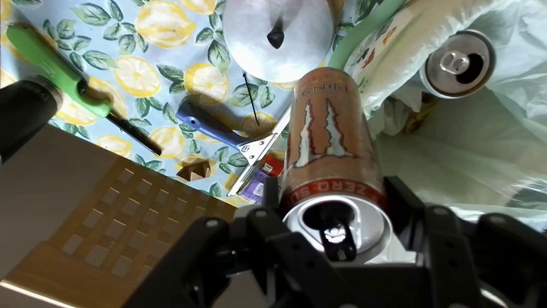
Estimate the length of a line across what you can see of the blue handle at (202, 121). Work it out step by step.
Real size ≈ 11.8 cm
Edge pixels: (179, 107), (239, 144)
Apparent size = sqrt((239 - 179)^2 + (144 - 107)^2) = 70 px
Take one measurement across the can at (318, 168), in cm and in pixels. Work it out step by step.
Real size ≈ 4.6 cm
Edge pixels: (284, 175), (374, 159)
Apparent size = sqrt((374 - 284)^2 + (175 - 159)^2) = 91 px
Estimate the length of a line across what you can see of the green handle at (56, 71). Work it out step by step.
Real size ≈ 4.2 cm
Edge pixels: (49, 80), (66, 62)
Apparent size = sqrt((66 - 49)^2 + (80 - 62)^2) = 25 px
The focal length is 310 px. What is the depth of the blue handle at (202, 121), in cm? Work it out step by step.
Depth = focal length * real size / apparent size = 310 * 11.8 / 70 = 52.3 cm
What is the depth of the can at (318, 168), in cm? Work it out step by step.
Depth = focal length * real size / apparent size = 310 * 4.6 / 91 = 15.7 cm
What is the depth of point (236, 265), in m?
0.117
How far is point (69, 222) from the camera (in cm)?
69.2
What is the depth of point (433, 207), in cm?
12.6
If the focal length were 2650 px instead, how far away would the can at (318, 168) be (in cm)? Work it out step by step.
Depth = focal length * real size / apparent size = 2650 * 4.6 / 91 = 134.0 cm
